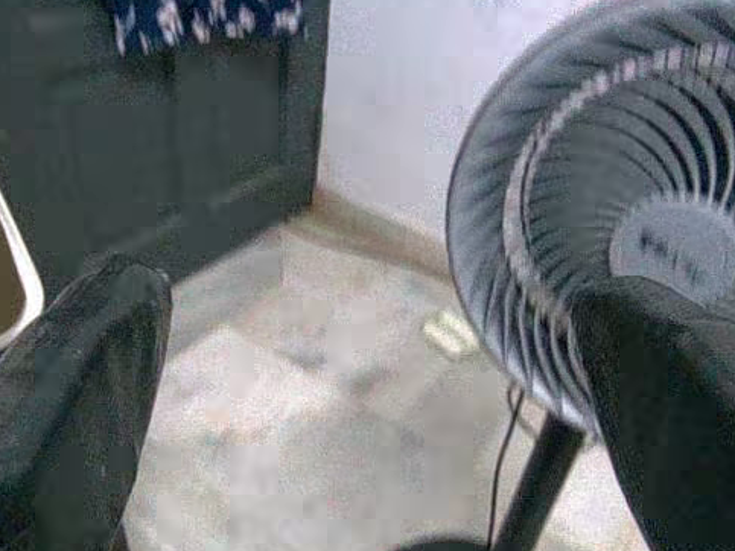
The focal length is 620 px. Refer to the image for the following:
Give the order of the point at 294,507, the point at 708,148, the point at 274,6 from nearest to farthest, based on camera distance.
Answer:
the point at 708,148 → the point at 294,507 → the point at 274,6

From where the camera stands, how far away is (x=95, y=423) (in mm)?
67

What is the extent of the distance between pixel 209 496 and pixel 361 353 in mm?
387

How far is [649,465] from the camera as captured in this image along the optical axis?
0.272 ft

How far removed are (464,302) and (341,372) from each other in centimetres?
75.2

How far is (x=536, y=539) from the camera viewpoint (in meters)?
0.648

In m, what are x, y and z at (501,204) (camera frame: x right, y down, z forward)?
(0.079, -0.042, 0.374)

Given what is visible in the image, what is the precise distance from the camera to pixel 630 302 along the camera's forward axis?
89 millimetres

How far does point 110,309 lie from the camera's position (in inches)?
2.92

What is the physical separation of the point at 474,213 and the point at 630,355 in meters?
0.297

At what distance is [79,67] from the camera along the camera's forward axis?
902 millimetres

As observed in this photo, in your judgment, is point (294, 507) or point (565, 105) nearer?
point (565, 105)

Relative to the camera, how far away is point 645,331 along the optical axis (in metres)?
0.083

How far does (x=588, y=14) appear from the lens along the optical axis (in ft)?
1.080

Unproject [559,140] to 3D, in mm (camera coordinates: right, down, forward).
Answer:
(106, -75, 348)

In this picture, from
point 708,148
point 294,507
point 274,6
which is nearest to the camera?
point 708,148

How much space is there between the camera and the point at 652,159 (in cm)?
32.9

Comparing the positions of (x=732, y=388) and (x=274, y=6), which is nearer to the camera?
(x=732, y=388)

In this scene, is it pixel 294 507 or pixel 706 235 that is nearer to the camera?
pixel 706 235

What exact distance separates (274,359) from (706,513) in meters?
1.091

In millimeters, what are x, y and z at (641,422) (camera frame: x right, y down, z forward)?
(36, 19, 84)

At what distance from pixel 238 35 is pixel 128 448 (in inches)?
43.36

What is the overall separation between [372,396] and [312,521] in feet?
0.837
